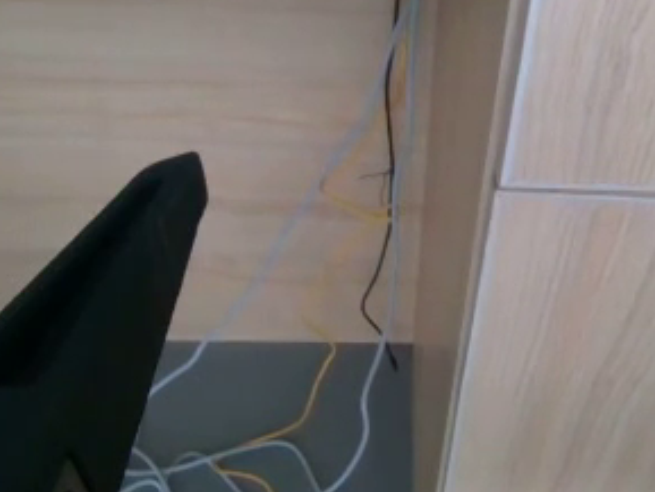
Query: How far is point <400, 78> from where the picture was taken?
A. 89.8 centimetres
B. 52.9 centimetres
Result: A
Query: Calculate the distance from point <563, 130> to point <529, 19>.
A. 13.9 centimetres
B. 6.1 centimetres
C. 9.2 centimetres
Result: B
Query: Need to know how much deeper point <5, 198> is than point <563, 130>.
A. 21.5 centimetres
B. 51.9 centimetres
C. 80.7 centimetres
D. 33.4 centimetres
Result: C
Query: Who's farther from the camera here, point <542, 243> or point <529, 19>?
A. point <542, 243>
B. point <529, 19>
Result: A
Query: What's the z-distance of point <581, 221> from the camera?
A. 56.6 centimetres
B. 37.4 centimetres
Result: B
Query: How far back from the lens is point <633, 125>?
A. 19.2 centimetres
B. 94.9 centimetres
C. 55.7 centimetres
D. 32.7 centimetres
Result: D
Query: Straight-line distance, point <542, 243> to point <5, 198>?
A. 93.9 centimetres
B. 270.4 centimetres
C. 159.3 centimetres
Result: A
